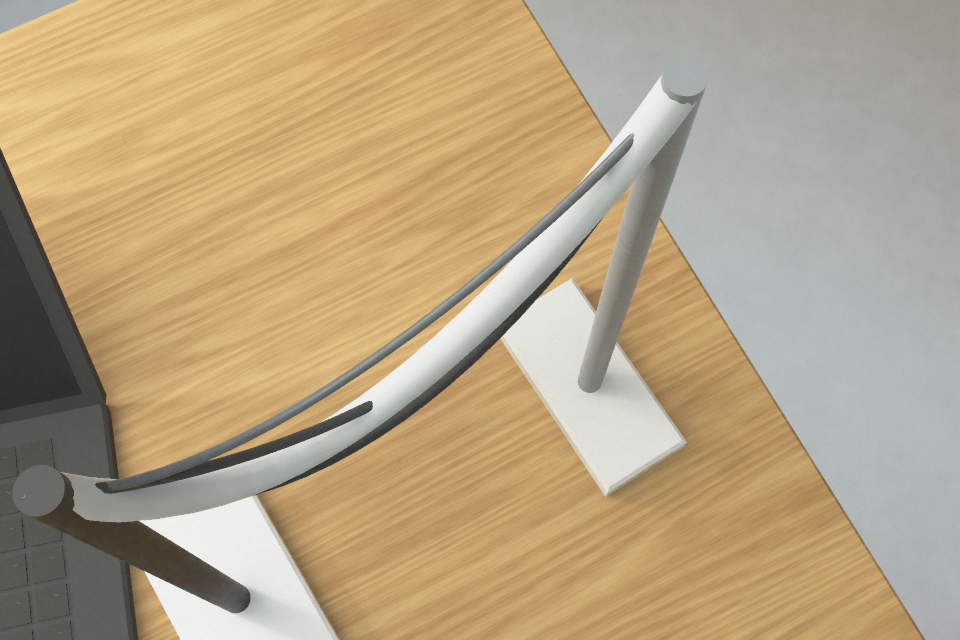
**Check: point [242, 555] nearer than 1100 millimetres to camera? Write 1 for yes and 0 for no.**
1

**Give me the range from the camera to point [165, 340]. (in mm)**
664 millimetres

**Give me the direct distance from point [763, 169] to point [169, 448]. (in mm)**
1096 millimetres

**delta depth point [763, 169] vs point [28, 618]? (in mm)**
962 millimetres

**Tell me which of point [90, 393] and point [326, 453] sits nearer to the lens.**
point [326, 453]

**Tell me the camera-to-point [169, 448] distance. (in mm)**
644 millimetres

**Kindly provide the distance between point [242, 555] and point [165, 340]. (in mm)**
131 millimetres

